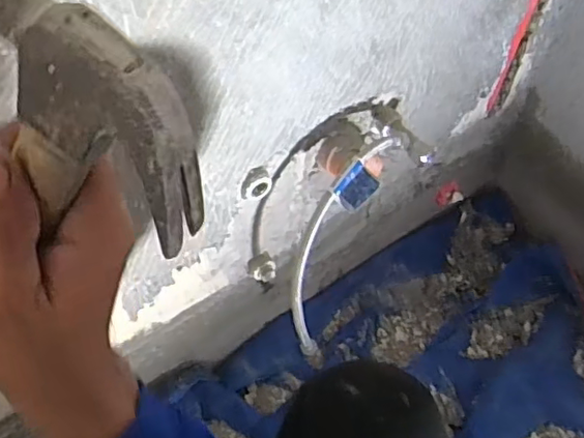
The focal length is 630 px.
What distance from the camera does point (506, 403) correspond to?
3.446ft

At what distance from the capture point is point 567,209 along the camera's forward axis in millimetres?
1103

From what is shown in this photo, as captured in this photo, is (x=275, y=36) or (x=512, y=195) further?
(x=512, y=195)

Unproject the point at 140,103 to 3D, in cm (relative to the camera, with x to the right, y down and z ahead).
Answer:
(-5.3, -4.0, 22.5)

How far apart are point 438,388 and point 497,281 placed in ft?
0.782

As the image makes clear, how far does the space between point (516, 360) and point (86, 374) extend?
0.956 m

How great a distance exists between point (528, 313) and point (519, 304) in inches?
0.87

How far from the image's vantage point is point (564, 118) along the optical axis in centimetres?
104.1

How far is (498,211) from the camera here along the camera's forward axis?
1205mm

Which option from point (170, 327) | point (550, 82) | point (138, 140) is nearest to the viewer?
point (138, 140)

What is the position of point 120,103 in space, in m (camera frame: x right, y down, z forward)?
(-0.059, -0.040, 0.223)

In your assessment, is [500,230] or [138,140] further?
[500,230]

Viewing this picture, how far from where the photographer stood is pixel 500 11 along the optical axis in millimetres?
842

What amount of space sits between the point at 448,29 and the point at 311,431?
1.807 feet

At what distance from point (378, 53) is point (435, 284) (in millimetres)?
552

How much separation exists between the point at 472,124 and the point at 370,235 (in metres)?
0.250

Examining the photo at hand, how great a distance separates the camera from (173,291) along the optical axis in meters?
0.814

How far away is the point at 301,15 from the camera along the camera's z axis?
0.617 meters

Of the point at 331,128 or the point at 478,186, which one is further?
the point at 478,186

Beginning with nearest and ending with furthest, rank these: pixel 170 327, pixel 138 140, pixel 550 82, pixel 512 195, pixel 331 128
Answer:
pixel 138 140 → pixel 331 128 → pixel 170 327 → pixel 550 82 → pixel 512 195

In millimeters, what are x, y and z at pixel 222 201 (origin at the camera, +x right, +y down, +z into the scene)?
(-82, -20, 750)

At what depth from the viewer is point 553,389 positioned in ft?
3.517

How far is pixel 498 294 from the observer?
3.731 ft
